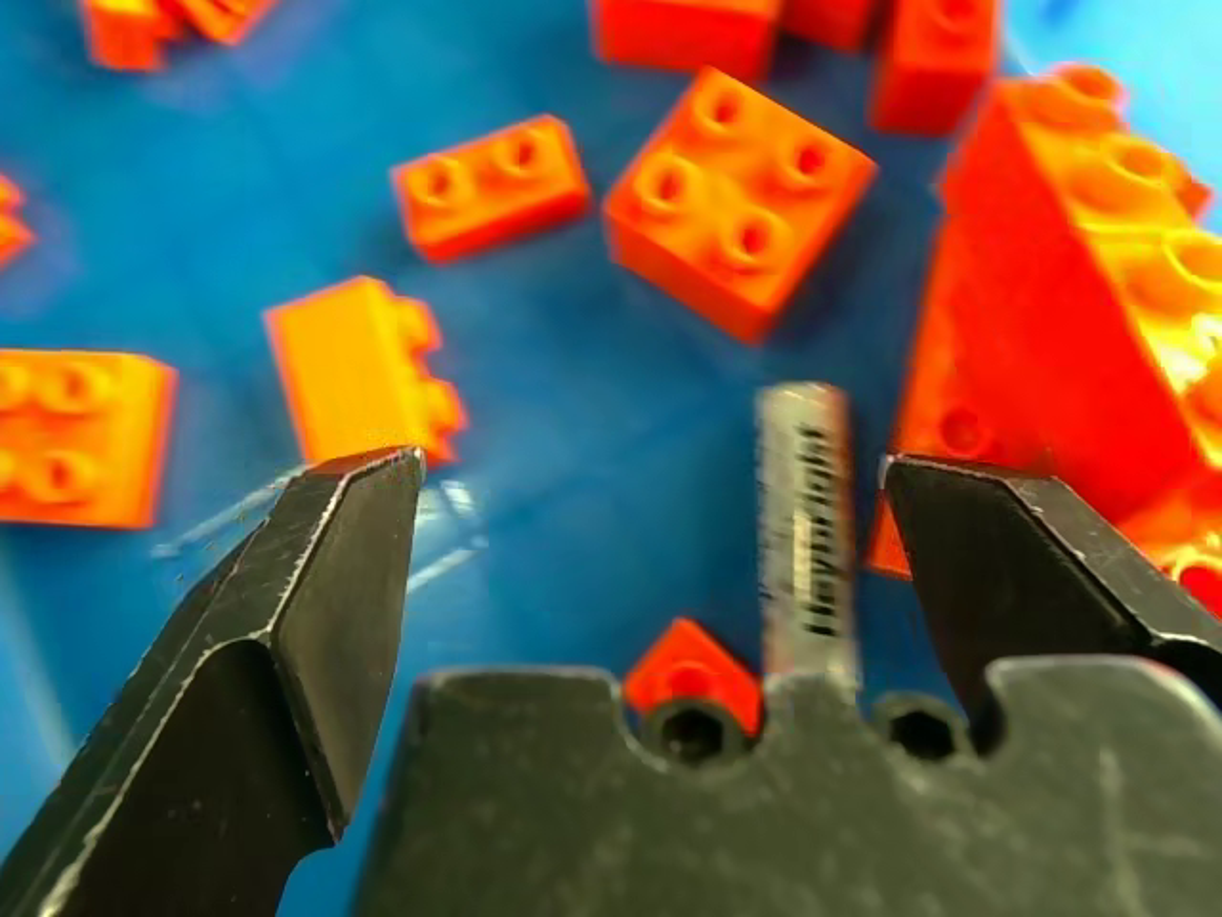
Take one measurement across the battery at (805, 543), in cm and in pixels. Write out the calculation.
Real span: about 1.5 cm
Endpoints: (758, 545), (851, 542)
Span in pixels = sqrt((851 - 758)^2 + (545 - 542)^2) = 93 px
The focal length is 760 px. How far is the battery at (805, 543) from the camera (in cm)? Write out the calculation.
Depth = focal length * real span / span in pixels = 760 * 1.5 / 93 = 12.3 cm
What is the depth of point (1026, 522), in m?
0.072
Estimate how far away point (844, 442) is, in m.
0.123
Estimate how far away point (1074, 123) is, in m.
0.098
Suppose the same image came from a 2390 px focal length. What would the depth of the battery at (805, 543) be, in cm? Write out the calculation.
Depth = focal length * real span / span in pixels = 2390 * 1.5 / 93 = 38.5 cm
